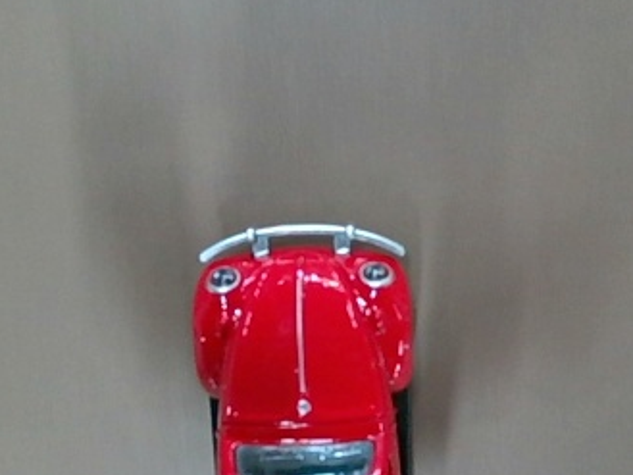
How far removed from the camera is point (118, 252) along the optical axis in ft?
0.544

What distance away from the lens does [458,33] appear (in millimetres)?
155

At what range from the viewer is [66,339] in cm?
16.9

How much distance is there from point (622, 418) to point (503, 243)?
5.0cm

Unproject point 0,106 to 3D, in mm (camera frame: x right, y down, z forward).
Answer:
(-67, -28, 163)

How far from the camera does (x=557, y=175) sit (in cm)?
15.9

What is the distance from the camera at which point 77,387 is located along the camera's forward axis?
6.73 inches

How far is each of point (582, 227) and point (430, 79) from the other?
0.046 m

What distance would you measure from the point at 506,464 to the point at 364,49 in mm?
99

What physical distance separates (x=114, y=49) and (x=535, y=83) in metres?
0.089

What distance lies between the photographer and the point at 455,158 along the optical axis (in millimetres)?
159

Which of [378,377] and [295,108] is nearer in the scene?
[378,377]

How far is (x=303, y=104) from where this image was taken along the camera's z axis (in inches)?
6.27

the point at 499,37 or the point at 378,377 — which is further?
the point at 499,37

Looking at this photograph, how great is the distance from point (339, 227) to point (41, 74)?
7.1 centimetres

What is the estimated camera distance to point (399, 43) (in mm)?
156

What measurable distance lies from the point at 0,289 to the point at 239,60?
0.240 feet

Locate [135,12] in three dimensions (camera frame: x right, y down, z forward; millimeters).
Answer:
(-37, -47, 158)

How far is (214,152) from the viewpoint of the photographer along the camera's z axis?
0.162 m

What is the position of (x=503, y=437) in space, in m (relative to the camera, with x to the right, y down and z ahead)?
(0.043, 0.046, 0.168)

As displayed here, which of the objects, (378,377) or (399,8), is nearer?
(378,377)
